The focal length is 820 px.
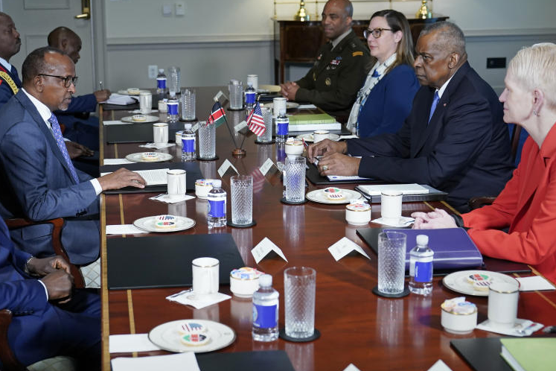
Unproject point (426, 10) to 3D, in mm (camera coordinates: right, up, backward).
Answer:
(1450, 1701, -8063)

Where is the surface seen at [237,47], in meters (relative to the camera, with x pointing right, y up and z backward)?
(-0.41, 1.40, -8.31)

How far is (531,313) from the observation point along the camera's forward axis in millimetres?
1981

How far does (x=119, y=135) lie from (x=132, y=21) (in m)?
4.09

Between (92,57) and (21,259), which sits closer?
(21,259)

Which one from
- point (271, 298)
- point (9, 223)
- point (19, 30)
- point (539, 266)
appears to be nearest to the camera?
point (271, 298)

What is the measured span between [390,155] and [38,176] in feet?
5.39

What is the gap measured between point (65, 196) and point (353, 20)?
5.34m

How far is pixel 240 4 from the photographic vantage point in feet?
26.9

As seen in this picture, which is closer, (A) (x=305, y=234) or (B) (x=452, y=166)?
(A) (x=305, y=234)

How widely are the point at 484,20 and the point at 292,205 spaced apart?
6284mm

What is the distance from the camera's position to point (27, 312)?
250cm

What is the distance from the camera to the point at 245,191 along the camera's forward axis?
2631 mm

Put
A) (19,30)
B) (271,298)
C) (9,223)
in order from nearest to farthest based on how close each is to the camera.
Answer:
(271,298), (9,223), (19,30)

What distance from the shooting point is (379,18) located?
4.50 metres

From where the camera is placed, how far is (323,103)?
541cm

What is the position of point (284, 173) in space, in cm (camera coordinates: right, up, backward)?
(2, 4, -301)

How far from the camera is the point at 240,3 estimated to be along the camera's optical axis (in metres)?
8.19

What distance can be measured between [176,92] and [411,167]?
9.31ft

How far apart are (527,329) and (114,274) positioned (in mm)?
1055

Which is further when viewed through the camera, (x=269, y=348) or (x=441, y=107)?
(x=441, y=107)

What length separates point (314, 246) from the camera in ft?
8.09

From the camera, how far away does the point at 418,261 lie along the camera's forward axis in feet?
6.80
